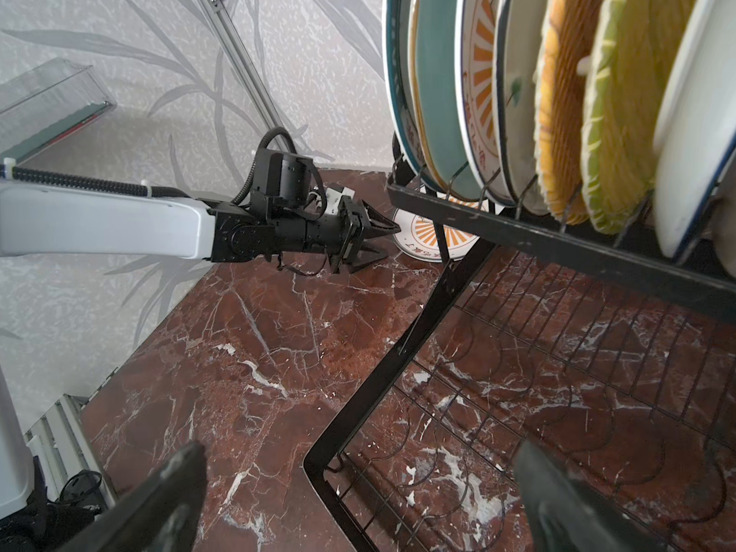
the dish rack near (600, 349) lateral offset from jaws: 10.7 inches right.
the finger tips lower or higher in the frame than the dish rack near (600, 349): Lower.
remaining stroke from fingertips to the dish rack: 8.2 inches.
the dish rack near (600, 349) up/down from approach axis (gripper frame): 5.2 inches down.
